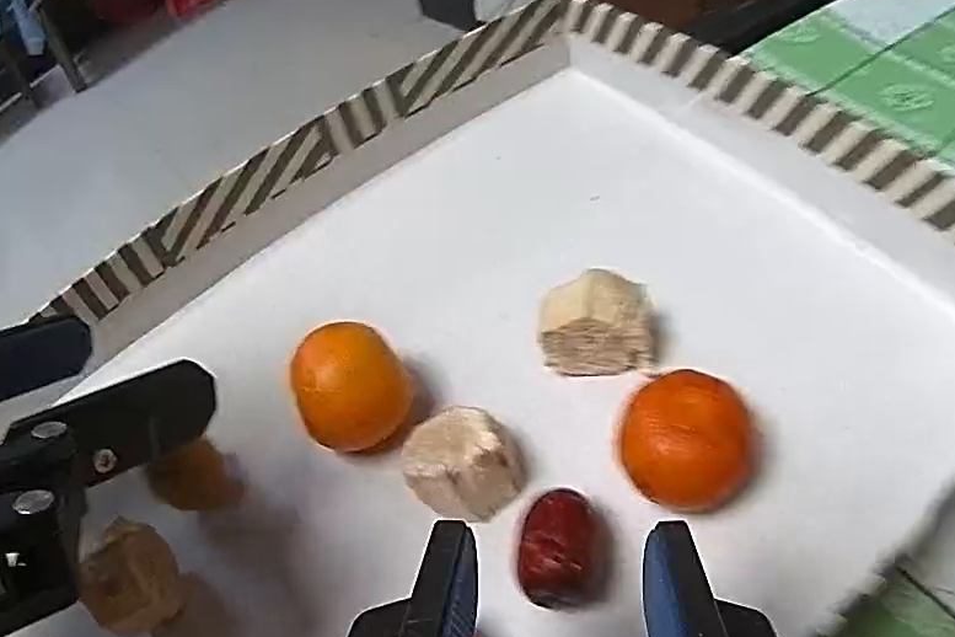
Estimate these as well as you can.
<question>To pick up the red date at x=557, y=565, how wide is it across?</question>
<answer>The width across the red date at x=557, y=565 works out to 0.020 m.</answer>
<question>What is the distance between the camera and the red date at x=557, y=565?</question>
<answer>The depth of the red date at x=557, y=565 is 0.160 m.</answer>
